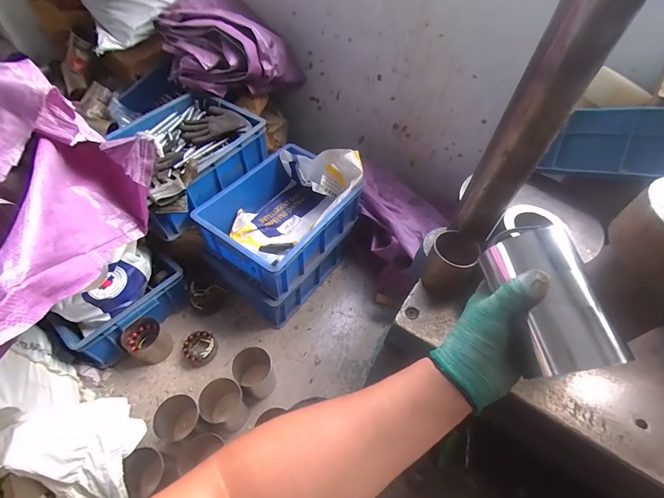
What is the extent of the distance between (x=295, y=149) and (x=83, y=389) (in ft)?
2.809

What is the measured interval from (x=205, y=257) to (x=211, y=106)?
1.446 ft

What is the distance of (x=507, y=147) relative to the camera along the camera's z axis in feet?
1.330

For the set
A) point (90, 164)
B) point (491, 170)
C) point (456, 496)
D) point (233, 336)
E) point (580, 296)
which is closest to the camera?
point (580, 296)

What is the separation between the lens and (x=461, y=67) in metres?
0.911

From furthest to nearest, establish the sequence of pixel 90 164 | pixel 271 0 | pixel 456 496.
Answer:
pixel 271 0 > pixel 456 496 > pixel 90 164

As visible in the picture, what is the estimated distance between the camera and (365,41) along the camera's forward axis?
1016mm

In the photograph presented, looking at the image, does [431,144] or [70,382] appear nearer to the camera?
[70,382]

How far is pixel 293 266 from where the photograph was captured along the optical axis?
32.63 inches

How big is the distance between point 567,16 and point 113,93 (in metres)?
1.388

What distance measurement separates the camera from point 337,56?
111.3 centimetres

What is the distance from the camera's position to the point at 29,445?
1.880ft

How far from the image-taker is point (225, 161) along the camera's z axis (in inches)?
34.36

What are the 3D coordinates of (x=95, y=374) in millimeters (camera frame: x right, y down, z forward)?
(-620, 328, 864)

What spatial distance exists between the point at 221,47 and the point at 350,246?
70.2 cm

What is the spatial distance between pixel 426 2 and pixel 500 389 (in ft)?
3.127

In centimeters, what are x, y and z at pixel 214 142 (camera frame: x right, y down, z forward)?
(-32.5, -29.3, 91.1)

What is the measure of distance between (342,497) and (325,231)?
65.1 centimetres

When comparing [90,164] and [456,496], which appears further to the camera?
[456,496]

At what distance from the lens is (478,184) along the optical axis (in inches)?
18.69

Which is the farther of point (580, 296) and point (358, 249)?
point (358, 249)

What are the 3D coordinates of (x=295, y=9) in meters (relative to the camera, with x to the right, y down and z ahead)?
(-0.120, -0.786, 1.080)

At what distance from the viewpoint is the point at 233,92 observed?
39.98 inches
